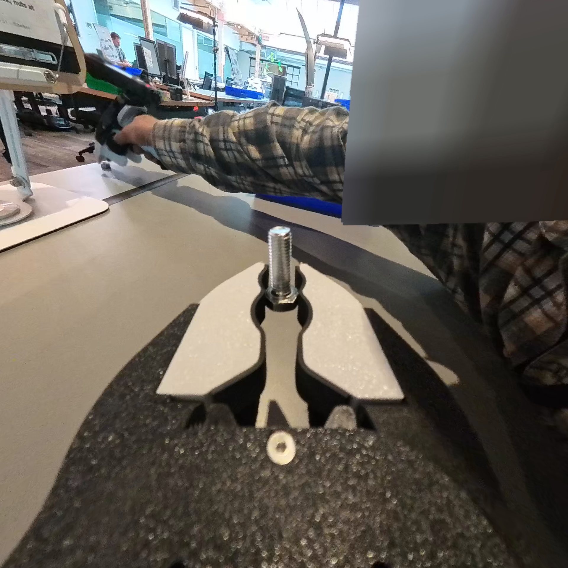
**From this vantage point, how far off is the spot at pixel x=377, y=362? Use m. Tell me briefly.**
0.073m, roughly.

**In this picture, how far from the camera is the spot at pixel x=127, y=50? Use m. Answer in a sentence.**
It's roughly 4.803m from the lens.

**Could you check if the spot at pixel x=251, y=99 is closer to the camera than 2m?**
no

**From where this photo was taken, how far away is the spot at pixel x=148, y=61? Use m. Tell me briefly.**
Depth: 2.587m.

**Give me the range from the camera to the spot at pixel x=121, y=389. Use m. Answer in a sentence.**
It's roughly 0.064m from the lens.

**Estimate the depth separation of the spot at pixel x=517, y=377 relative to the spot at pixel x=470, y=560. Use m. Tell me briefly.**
About 0.208m.

